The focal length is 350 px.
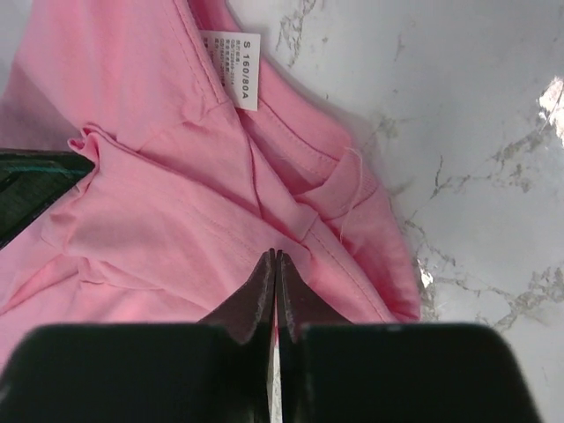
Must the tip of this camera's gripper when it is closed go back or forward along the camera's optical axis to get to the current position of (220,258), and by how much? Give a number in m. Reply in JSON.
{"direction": "forward", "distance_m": 0.025}

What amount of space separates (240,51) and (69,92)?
0.378ft

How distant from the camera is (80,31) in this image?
17.3 cm

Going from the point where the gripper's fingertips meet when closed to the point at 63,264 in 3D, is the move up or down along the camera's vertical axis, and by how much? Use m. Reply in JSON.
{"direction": "down", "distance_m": 0.023}

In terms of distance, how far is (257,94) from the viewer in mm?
151

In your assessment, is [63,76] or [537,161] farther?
[63,76]

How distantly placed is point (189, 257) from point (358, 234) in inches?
3.79

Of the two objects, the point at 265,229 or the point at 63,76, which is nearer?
the point at 265,229

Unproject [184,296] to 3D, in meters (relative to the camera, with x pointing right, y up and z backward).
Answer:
(-0.055, -0.048, -0.198)

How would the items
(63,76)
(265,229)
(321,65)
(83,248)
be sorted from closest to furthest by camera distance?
(321,65)
(265,229)
(63,76)
(83,248)

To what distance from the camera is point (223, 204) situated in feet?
0.544

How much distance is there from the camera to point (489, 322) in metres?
0.141

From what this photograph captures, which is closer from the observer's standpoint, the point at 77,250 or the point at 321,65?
the point at 321,65

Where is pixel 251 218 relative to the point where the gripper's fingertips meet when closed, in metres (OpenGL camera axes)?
(-0.011, 0.018, -0.011)

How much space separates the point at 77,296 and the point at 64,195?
103 mm

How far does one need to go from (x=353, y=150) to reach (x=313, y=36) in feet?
0.155

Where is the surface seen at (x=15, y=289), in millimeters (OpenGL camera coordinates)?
(-276, -80, -355)

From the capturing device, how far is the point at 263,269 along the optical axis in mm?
121

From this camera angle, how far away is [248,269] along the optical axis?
16.5 cm

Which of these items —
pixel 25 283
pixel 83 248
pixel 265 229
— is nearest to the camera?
pixel 265 229

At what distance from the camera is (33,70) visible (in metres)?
0.201

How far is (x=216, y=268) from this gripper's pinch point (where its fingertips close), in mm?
46

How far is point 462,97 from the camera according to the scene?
0.117m

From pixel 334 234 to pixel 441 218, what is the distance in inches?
1.70

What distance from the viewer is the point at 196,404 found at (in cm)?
3.8

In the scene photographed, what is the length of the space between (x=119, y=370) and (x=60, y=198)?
0.241 metres

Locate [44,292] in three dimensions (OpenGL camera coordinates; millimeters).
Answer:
(-225, -76, -325)
